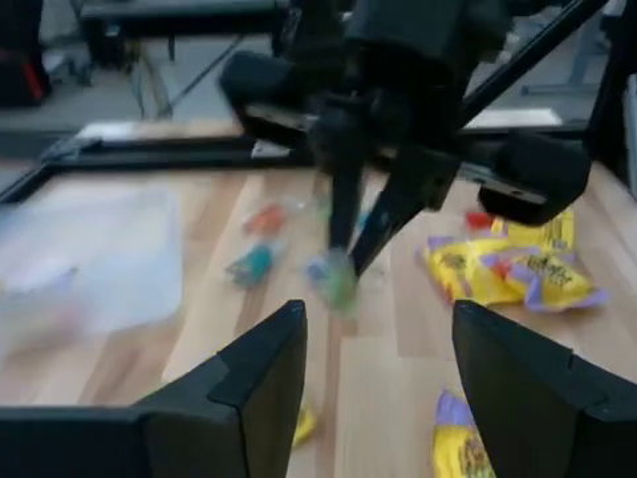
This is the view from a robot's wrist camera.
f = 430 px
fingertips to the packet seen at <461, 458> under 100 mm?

nope

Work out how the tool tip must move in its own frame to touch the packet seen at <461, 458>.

58 mm right / 144 mm down / 91 mm forward

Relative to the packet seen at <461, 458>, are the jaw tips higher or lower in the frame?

higher

